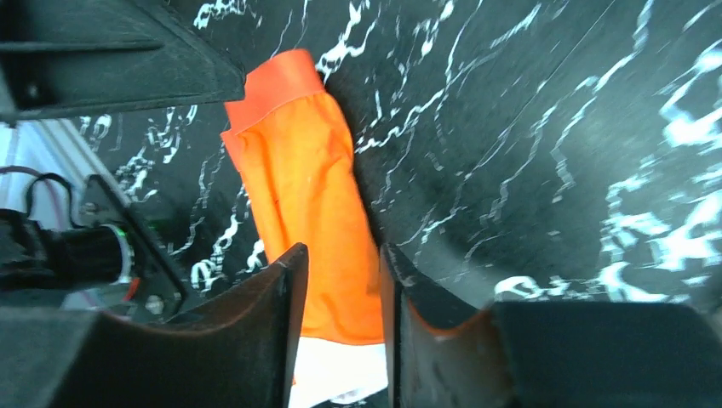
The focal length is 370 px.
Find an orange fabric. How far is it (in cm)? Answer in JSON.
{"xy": [289, 146], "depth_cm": 25.0}
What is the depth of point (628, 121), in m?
0.173
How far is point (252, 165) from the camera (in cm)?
26.9
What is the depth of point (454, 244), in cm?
22.1
